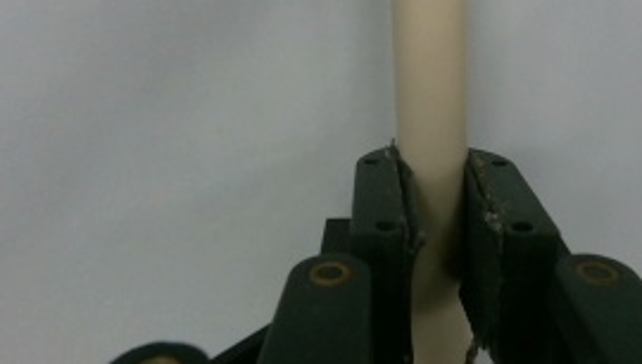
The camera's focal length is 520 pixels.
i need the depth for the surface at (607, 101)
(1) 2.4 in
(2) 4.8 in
(2) 4.8 in
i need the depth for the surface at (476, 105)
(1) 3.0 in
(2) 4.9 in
(2) 4.9 in
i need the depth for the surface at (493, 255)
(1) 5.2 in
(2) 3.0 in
(2) 3.0 in
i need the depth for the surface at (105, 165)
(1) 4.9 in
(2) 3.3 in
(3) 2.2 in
(1) 4.9 in
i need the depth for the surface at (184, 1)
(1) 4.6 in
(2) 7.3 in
(1) 4.6 in
